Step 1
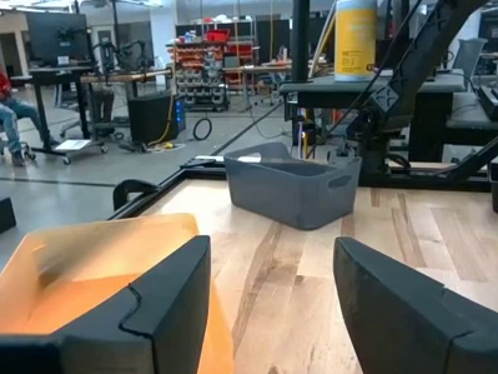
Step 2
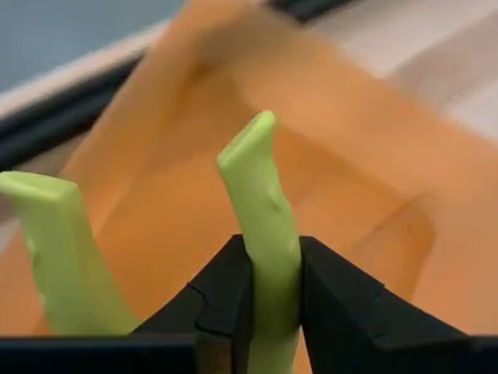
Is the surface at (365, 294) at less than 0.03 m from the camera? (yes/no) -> no
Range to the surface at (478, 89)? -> 0.3 m
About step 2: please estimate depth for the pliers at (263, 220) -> 0.1 m
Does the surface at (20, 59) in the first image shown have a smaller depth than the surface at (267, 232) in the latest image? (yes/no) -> no
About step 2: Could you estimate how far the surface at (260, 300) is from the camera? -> 0.1 m
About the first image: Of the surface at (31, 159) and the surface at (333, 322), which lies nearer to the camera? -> the surface at (333, 322)
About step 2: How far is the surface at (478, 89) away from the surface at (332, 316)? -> 0.3 m
